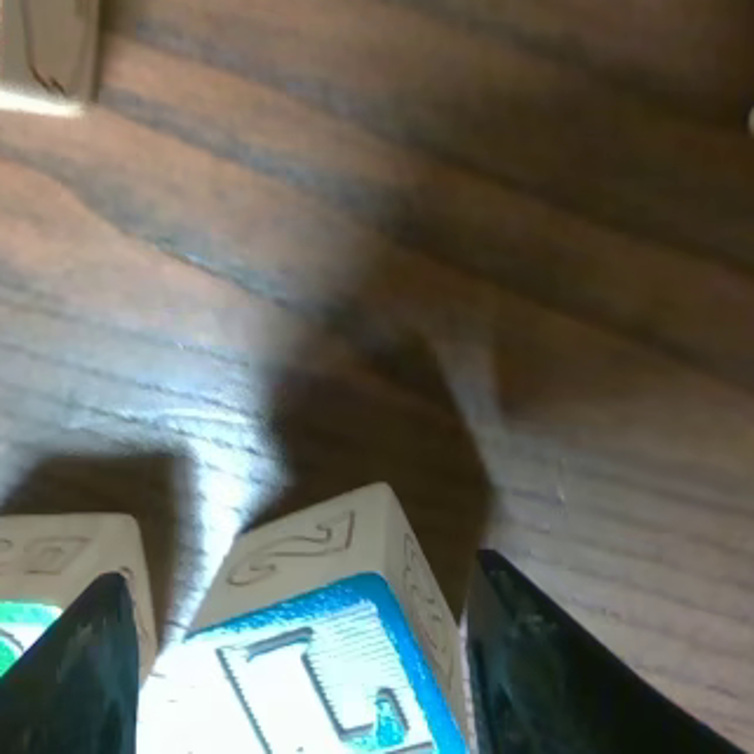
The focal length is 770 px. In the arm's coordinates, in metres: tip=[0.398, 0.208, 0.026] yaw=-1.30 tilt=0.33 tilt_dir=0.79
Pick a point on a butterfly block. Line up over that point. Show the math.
Butterfly block: at (325, 670)
Spot straight below the gripper: (283, 613)
Gap right in the picture ≈ 0.005 m
Gap up in the picture ≈ -0.008 m
Picture right, in the arm's axes = (cos(yaw), sin(yaw)) = (cos(-1.30), sin(-1.30)) = (0.267, -0.964)
Picture up, in the arm's axes = (-sin(yaw), cos(yaw)) = (0.964, 0.267)
Move = gap right × picture right + gap up × picture up = 0.005 × (0.267, -0.964) + (-0.008) × (0.964, 0.267) = (-0.006, -0.007) m
New position = tip + move = (0.398, 0.208) + (-0.006, -0.007) = (0.392, 0.201) m
Length of the move = √((-0.006)² + (-0.007)²) = 0.009 m
Lined up before the move (within 0.02 m)? 0.009 < 0.02, so yes
